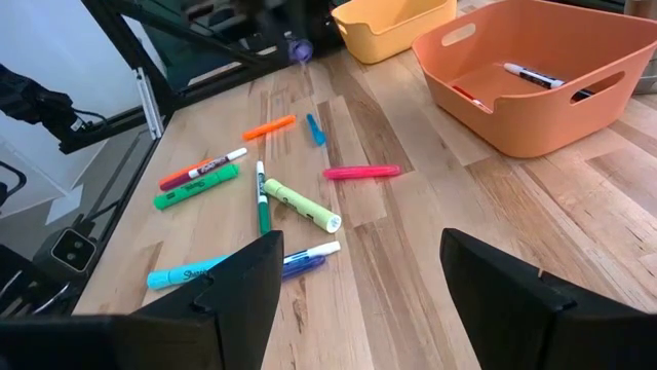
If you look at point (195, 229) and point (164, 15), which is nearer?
point (195, 229)

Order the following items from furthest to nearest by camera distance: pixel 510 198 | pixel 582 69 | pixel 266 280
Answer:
pixel 582 69, pixel 510 198, pixel 266 280

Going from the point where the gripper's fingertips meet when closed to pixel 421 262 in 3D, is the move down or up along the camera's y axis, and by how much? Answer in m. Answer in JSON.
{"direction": "down", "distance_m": 0.045}

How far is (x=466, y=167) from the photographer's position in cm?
33.4

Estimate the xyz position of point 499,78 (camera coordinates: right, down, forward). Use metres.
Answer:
(0.210, -0.136, 0.423)

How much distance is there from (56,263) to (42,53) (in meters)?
3.245

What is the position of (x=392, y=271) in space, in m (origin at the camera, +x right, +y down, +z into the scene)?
(0.048, 0.071, 0.275)

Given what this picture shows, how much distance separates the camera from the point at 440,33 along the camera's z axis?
1.327 feet

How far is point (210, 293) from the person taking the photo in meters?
0.065

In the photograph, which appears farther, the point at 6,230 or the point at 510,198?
the point at 6,230

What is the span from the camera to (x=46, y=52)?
2.665 meters

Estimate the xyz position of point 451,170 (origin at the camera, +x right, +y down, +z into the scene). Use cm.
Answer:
(11.7, -1.5, 33.7)

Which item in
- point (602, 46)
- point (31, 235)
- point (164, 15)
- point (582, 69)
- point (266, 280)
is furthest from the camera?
point (31, 235)

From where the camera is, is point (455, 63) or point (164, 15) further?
point (164, 15)

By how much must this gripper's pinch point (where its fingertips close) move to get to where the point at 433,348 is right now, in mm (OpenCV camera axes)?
(56, 91, 113)

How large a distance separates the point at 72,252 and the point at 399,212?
383 millimetres

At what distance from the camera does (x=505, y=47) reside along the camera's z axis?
42.4cm

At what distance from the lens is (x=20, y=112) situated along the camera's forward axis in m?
0.689

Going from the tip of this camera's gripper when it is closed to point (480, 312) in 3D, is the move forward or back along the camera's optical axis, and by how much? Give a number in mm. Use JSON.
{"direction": "back", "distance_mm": 26}

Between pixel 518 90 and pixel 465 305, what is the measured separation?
380 millimetres

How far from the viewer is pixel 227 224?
15.32 inches

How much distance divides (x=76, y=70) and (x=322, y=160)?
11.260 ft

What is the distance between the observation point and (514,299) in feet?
0.227

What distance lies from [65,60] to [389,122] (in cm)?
344.8

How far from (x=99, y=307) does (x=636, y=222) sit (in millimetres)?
500

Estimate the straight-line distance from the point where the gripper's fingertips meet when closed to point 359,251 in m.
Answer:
0.196

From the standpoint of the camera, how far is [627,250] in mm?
228
